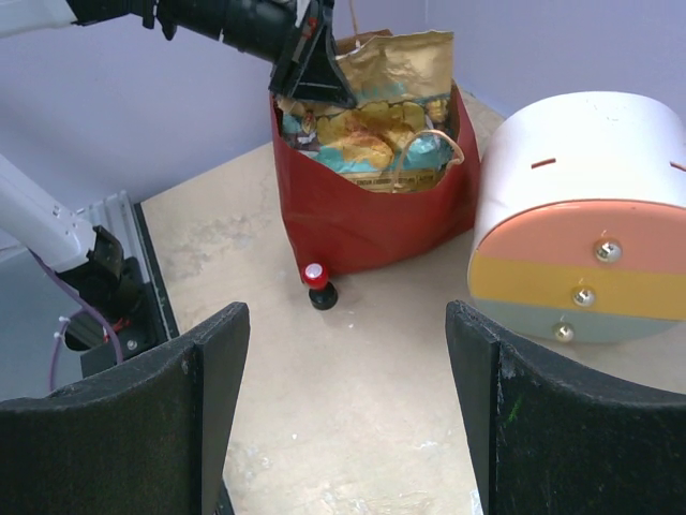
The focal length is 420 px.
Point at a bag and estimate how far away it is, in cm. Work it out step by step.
Location: (399, 75)
Endpoints: (282, 111), (448, 111)
Apparent size = 448 - 282 = 166 px
True size: about 19.6 cm
Distance = focal length * true size / apparent size = 420 * 19.6 / 166 = 49.6 cm
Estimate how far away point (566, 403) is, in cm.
6.7
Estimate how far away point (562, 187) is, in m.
0.371
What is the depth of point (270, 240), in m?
0.726
